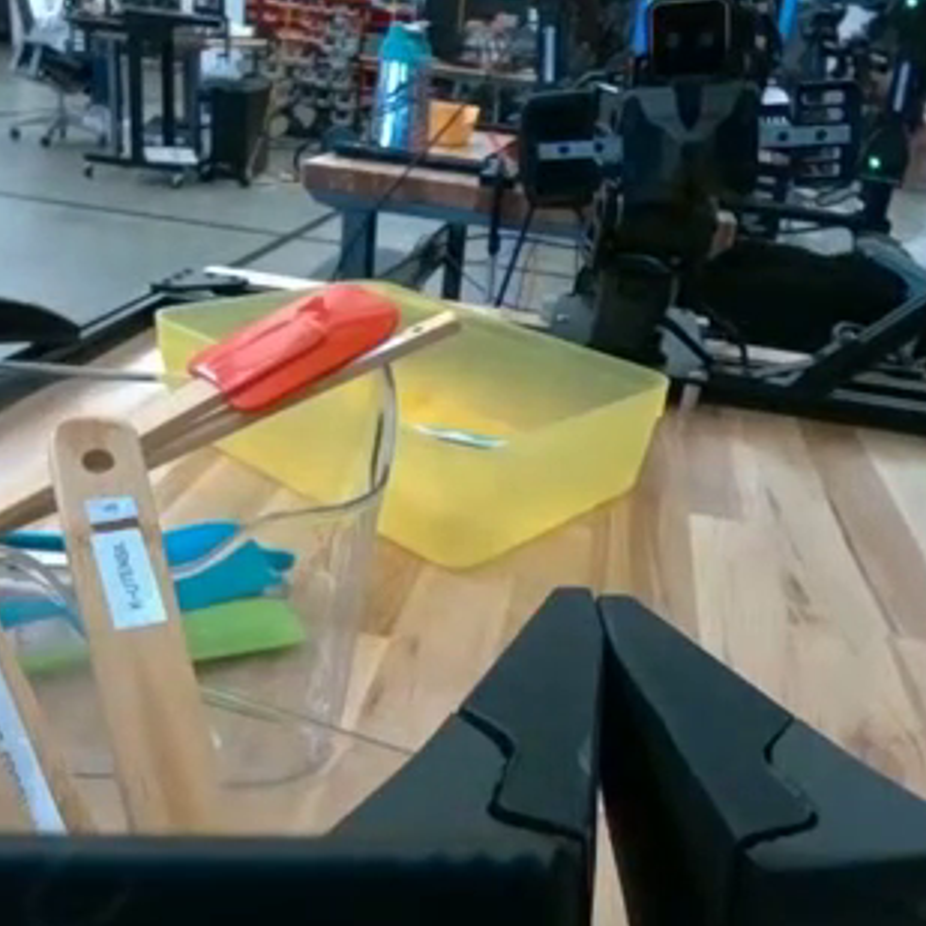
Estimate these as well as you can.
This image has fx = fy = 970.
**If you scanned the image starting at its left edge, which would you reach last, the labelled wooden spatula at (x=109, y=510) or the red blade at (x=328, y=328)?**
the red blade

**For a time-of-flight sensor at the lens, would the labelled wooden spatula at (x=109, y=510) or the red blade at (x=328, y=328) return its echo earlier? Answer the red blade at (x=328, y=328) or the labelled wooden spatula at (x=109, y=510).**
the labelled wooden spatula

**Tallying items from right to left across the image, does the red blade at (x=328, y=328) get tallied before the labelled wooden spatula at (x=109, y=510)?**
yes

